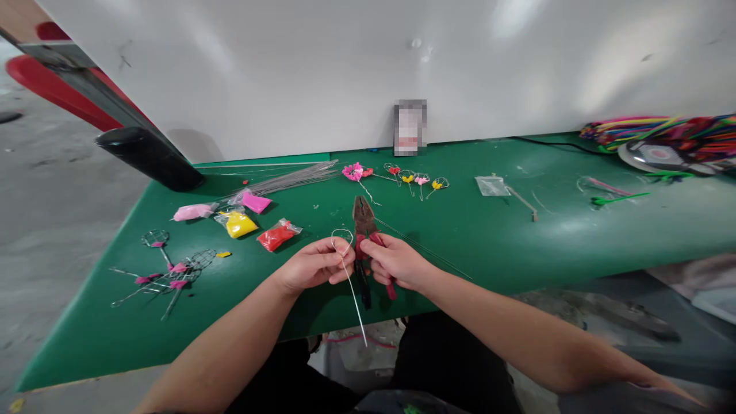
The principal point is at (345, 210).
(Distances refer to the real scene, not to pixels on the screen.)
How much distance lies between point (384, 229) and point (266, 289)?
0.246 metres

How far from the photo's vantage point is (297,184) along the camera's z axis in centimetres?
46.0

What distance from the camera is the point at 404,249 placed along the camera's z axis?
23.7 cm

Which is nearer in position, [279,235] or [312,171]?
[279,235]

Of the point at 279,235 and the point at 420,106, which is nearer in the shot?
the point at 279,235

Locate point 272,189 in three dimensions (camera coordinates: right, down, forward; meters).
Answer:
(-0.183, -0.070, 0.451)

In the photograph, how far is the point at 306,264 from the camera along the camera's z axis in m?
0.220

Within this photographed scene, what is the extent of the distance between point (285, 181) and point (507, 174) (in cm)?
60.2

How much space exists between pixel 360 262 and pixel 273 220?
23.6cm

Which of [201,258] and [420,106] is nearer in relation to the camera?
[201,258]

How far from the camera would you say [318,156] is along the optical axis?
0.539 meters

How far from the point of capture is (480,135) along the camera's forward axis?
590 mm

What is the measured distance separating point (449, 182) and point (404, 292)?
1.202 feet

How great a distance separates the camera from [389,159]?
52.8 centimetres

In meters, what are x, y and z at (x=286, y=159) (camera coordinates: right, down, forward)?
(-0.173, -0.196, 0.530)

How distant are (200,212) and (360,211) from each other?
13.99 inches

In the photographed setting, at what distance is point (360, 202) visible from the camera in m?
0.260

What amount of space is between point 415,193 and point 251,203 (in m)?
0.380

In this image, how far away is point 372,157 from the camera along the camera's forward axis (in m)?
0.537

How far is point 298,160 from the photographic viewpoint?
528mm

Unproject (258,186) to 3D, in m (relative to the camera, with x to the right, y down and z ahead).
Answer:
(-0.221, -0.082, 0.459)
